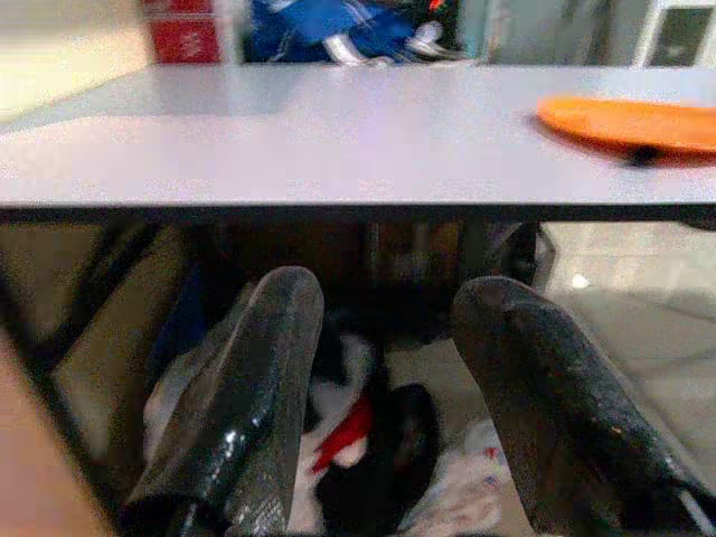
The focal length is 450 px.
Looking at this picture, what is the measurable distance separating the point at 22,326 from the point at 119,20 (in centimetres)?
61.9

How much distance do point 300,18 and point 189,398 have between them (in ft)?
3.478

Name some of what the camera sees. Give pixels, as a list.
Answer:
- orange plate [631,121]

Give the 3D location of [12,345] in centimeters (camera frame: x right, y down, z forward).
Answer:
(-39.6, 9.3, 51.8)

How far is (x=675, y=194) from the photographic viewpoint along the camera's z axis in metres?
0.354

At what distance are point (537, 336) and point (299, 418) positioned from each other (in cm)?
4.0

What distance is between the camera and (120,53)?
84.3 cm

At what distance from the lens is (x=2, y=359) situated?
530mm

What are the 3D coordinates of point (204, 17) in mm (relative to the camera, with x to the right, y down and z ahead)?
(-306, -490, 896)

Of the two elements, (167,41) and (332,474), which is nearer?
(332,474)

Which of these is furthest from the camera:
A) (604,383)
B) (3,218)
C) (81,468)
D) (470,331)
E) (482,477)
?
(482,477)

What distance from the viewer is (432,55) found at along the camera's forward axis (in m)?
1.030

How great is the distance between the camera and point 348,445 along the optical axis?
0.724m

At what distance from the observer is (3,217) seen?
1.093ft

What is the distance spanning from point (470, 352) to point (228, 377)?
5.2cm

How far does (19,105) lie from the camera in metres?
0.586

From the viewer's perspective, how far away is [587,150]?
436mm

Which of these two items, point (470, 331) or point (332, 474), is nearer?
point (470, 331)
